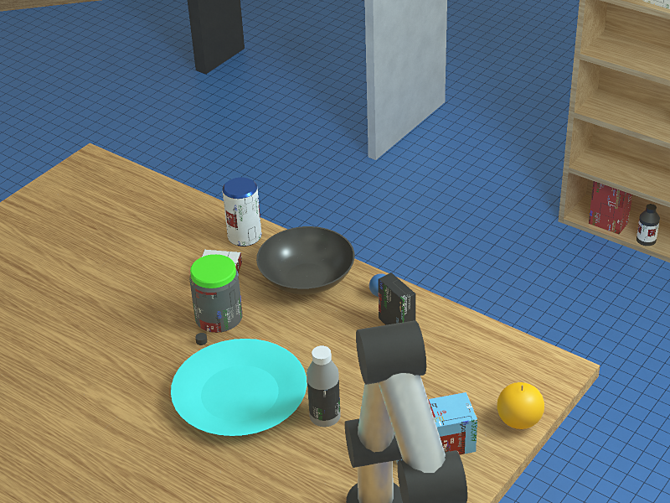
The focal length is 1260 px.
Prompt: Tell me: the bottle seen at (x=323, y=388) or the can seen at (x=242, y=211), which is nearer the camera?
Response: the bottle

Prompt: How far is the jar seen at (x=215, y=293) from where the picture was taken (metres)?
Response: 2.18 m

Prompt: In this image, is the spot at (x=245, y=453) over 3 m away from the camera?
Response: no

